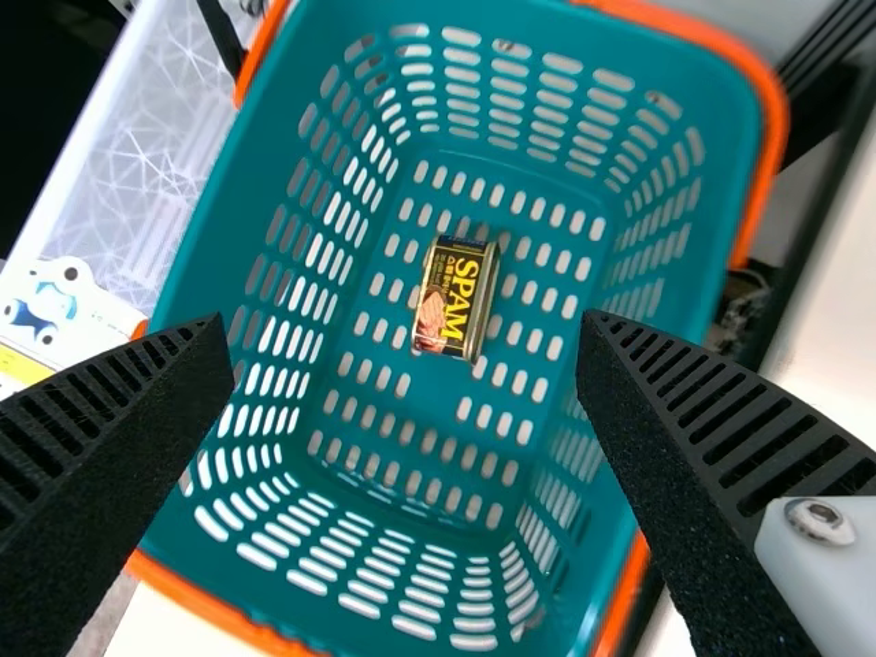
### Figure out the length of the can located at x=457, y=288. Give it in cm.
9.1 cm or so.

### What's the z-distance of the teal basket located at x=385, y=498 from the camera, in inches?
17.6 in from the camera.

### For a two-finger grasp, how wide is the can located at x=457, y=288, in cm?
5.7 cm wide.

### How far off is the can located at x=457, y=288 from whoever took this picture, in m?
I'd estimate 0.416 m.

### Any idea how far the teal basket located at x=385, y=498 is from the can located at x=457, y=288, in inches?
Just about 7.4 in.

